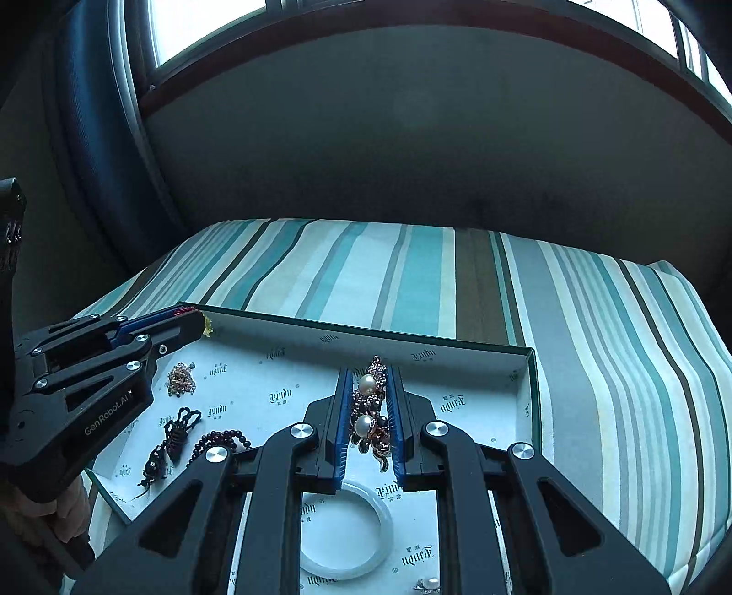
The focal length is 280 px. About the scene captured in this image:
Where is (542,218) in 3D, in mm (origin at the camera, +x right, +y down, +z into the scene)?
(393, -201, 525)

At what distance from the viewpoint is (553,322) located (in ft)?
0.78

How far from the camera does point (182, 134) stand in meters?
0.54

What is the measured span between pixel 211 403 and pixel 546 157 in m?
0.66

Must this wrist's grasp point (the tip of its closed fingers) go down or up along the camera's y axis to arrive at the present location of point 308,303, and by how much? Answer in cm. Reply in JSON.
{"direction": "up", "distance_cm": 4.0}

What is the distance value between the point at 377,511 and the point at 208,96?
2.690ft

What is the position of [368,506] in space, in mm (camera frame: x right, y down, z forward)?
(0, 123, 141)

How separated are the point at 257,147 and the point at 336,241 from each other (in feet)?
1.41

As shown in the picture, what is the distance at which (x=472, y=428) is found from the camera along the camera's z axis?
168mm

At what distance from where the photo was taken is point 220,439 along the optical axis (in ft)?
0.55

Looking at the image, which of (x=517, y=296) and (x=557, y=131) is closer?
(x=517, y=296)

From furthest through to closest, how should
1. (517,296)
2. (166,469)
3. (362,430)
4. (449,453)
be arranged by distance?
(517,296) > (166,469) > (362,430) > (449,453)

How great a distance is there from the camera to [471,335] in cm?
23.7

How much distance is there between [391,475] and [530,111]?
60.0 cm

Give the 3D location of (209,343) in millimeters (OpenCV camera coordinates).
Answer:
(-161, 37, 248)

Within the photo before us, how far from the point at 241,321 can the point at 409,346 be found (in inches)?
5.72

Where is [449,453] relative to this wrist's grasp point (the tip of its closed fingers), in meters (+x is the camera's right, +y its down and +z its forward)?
(0.020, 0.002, -0.065)

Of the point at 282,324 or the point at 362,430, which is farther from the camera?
the point at 282,324

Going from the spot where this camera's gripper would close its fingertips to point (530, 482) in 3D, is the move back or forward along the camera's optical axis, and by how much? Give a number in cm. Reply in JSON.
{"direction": "back", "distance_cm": 7.9}

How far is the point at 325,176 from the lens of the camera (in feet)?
1.94

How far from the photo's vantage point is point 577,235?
20.50 inches

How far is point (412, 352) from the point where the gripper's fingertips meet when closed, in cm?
7.5

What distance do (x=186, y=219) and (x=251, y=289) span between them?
0.73 meters

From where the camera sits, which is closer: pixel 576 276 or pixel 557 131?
pixel 576 276

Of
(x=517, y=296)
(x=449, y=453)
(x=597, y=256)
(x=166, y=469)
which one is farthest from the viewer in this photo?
(x=597, y=256)

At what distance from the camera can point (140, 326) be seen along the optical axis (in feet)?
0.38

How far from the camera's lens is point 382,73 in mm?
394
